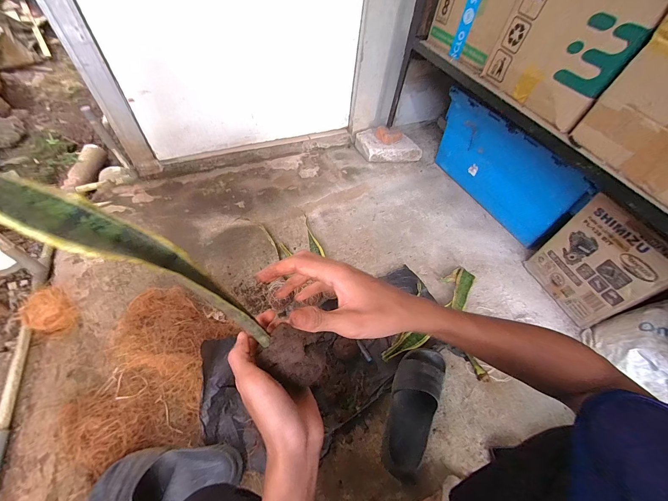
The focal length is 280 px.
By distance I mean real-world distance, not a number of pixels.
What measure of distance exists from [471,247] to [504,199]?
0.250 m

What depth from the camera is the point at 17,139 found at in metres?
1.185

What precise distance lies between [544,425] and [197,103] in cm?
135.9

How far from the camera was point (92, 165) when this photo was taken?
121.5 centimetres

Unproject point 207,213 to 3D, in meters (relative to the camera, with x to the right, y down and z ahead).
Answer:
(-0.456, -0.133, 1.012)

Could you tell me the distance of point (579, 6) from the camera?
0.587 meters

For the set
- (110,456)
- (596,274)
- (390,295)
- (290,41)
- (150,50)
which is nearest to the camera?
(390,295)

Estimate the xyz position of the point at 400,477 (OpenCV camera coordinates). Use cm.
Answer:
(13.6, 46.5, 57.6)

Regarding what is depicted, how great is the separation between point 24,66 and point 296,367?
7.820 feet

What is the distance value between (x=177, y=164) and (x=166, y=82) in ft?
1.005

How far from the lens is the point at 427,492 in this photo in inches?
22.24

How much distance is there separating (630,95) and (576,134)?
11.3 cm

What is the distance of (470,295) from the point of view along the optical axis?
857 mm

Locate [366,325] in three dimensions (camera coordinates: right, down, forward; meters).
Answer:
(0.028, 0.065, 0.242)

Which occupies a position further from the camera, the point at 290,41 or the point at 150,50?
the point at 290,41

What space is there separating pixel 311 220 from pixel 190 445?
0.706m

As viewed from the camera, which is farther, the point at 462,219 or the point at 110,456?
the point at 462,219

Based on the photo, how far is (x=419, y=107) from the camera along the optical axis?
1.388m

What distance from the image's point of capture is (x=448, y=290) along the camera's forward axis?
2.809ft

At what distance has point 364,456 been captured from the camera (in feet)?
1.960

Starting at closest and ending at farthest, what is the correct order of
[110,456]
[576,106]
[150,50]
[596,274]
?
[110,456]
[576,106]
[596,274]
[150,50]

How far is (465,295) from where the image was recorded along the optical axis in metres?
0.852

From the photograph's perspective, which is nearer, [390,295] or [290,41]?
[390,295]
